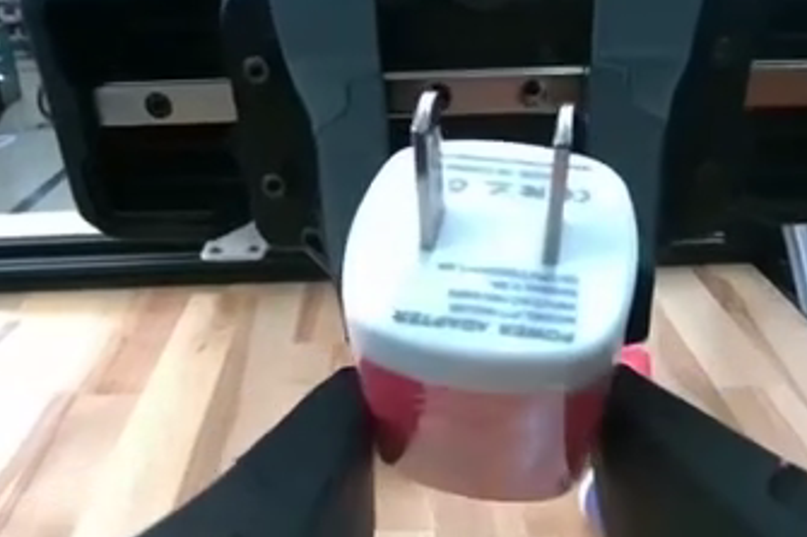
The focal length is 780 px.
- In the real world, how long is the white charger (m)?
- Approximately 0.043 metres.
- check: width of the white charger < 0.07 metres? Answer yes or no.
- Yes.
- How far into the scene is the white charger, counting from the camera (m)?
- Approximately 0.083 metres.
